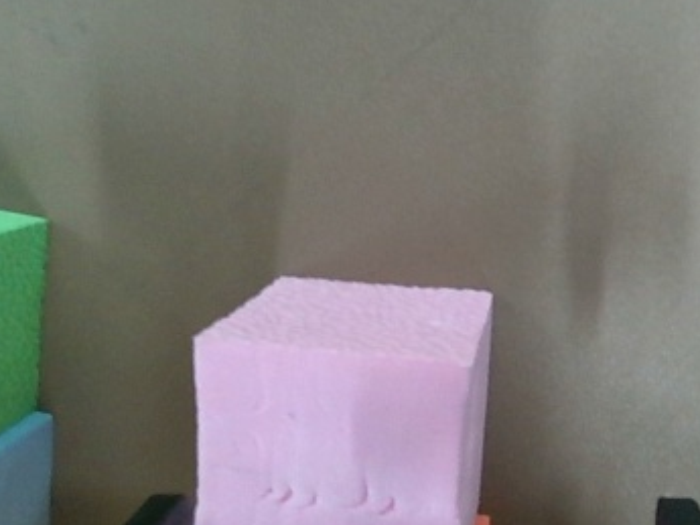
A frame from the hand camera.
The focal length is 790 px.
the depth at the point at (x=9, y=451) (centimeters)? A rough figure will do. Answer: 24
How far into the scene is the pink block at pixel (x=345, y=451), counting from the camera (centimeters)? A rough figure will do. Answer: 16
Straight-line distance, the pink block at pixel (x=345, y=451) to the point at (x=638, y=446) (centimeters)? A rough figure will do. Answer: 10
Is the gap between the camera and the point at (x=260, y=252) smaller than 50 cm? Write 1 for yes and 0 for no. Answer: 1
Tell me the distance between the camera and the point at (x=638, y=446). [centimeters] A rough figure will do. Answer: 21
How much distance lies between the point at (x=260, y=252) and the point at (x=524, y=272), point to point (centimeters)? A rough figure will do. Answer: 7
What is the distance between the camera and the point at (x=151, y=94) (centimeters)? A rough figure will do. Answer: 22
